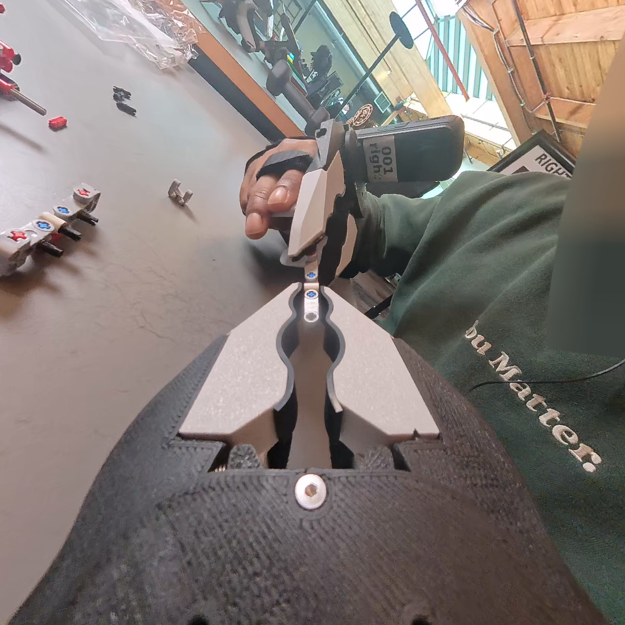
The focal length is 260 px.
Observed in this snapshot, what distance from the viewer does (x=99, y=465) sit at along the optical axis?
104mm

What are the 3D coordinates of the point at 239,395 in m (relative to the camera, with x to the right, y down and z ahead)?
(-0.021, 0.023, 0.074)

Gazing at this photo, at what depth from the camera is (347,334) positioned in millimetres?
97

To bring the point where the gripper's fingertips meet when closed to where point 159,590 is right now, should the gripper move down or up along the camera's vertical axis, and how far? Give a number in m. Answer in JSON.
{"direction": "down", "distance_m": 0.056}

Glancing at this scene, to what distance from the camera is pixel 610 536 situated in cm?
15.3

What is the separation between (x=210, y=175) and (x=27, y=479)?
309 mm

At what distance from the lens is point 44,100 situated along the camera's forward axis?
0.632ft

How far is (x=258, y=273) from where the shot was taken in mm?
260

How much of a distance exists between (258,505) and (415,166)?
0.852ft

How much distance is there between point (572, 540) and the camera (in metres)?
0.159

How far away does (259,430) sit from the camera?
0.067 metres

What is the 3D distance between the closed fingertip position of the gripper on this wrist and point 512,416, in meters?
0.188

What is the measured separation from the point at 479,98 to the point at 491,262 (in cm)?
669.4

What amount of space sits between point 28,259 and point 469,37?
607.2 cm

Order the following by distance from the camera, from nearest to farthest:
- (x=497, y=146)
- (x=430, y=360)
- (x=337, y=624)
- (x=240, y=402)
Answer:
(x=337, y=624), (x=240, y=402), (x=430, y=360), (x=497, y=146)

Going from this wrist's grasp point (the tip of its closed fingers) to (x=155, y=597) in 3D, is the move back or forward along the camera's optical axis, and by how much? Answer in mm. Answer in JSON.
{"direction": "back", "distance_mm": 114}

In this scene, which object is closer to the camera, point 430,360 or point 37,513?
point 37,513

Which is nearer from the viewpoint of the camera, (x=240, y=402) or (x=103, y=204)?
(x=240, y=402)

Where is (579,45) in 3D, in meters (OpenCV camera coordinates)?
(3.186, -3.178, 3.124)

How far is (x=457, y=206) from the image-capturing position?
0.337 meters

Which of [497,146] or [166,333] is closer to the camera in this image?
[166,333]

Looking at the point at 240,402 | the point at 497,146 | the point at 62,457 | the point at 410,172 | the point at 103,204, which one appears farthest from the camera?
the point at 497,146

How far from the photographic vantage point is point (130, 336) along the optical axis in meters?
0.140

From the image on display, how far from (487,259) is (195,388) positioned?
319 millimetres

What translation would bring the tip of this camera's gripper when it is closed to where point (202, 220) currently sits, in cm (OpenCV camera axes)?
(-10.3, -7.1, 9.3)

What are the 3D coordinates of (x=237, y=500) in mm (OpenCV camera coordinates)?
(-14, 35, 49)
